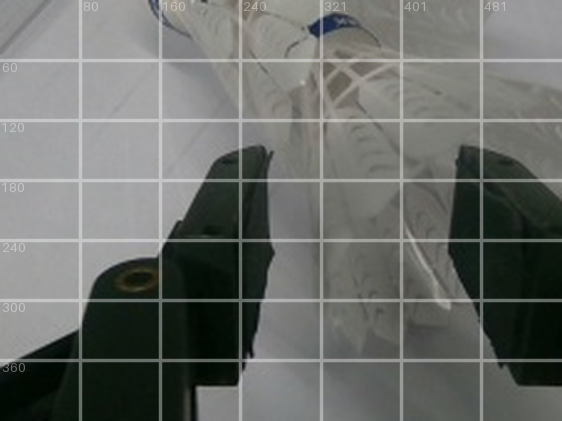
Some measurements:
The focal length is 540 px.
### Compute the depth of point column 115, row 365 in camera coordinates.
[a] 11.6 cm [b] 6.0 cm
[b] 6.0 cm

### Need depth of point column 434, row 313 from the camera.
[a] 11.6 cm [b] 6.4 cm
[a] 11.6 cm

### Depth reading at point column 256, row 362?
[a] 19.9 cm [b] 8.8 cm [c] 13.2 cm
[c] 13.2 cm

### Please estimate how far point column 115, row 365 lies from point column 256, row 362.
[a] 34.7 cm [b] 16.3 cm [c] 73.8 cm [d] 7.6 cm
[d] 7.6 cm

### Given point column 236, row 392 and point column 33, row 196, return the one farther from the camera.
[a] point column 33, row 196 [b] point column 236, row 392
[a] point column 33, row 196

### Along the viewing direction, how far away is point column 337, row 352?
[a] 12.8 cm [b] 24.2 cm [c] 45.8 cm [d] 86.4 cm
[a] 12.8 cm

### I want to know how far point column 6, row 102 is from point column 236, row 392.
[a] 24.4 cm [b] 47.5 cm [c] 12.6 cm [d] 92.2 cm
[c] 12.6 cm

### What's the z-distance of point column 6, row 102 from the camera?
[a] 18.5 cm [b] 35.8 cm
[a] 18.5 cm

